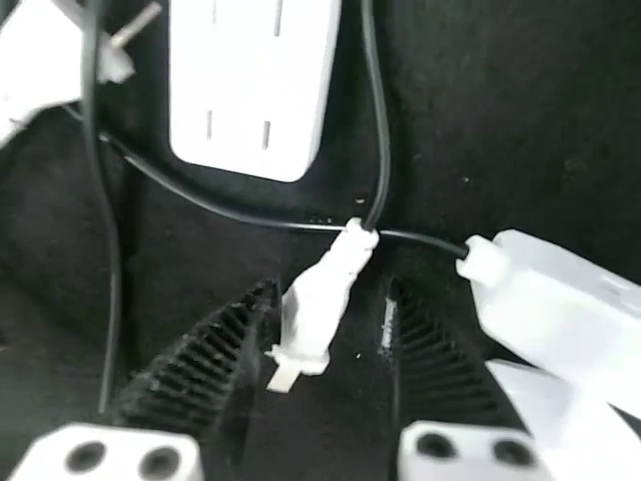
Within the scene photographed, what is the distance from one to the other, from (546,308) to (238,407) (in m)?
0.068

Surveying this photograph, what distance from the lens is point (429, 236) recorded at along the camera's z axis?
0.371ft

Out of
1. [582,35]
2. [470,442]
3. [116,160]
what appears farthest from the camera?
[116,160]

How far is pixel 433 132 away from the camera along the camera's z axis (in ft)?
0.352

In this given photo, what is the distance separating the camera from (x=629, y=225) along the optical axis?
113mm

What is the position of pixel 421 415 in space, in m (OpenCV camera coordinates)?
(0.019, 0.033, 0.083)

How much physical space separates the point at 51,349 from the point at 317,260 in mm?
91

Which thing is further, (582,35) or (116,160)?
(116,160)

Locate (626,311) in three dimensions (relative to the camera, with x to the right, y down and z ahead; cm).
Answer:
(6.4, 1.6, 9.4)

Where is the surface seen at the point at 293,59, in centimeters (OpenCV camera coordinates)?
(-0.4, -3.3, 8.5)

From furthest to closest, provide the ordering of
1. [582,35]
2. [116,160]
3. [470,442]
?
[116,160], [582,35], [470,442]

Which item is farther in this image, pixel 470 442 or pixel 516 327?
pixel 516 327

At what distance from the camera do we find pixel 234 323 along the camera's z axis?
10.8cm

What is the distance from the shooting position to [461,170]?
0.110 meters

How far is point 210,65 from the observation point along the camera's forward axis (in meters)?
0.088

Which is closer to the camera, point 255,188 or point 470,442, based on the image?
point 470,442

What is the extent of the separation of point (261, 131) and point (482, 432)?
0.068 meters

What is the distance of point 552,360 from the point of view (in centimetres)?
9.9

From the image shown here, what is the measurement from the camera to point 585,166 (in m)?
0.108

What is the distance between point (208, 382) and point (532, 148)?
0.293ft

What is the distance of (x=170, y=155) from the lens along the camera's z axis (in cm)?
11.5

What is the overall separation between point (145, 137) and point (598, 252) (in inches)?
4.63

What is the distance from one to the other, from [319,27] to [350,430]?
0.121 meters
